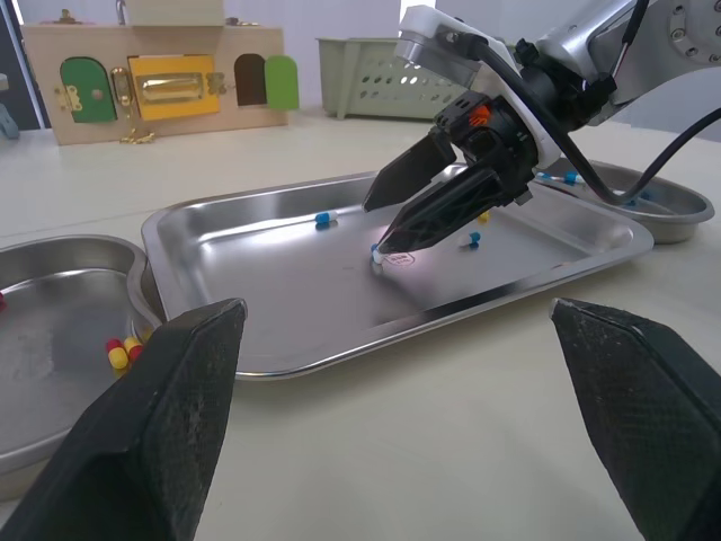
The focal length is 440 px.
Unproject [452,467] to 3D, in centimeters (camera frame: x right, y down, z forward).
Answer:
(3.1, 7.2, 16.3)

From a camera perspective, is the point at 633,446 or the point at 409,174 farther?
the point at 409,174

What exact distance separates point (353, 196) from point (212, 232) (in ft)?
0.394

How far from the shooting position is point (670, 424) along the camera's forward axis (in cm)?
6.5

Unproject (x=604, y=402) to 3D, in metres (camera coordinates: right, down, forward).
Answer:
(0.044, 0.024, 0.082)

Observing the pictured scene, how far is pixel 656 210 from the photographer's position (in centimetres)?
38.4

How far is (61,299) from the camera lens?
259 mm

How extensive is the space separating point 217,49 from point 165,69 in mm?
77

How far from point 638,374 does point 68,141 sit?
0.703m

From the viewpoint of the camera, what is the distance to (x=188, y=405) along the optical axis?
6.8cm

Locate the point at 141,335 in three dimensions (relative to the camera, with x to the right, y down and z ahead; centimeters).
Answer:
(-10.7, 3.1, 21.0)

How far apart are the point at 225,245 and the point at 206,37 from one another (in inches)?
15.88

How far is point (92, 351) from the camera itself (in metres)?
0.223

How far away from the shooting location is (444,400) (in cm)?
19.3

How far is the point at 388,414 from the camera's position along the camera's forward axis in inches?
7.36

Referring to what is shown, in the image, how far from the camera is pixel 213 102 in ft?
2.060

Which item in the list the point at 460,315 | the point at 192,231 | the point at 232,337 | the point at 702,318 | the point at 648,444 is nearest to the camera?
the point at 648,444

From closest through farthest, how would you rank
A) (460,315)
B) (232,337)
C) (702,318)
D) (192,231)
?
1. (232,337)
2. (460,315)
3. (702,318)
4. (192,231)

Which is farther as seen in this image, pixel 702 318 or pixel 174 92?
pixel 174 92

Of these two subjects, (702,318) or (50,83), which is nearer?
(702,318)

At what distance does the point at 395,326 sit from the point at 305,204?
19.4cm

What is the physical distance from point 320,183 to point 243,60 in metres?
0.367

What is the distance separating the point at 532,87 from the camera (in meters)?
0.251
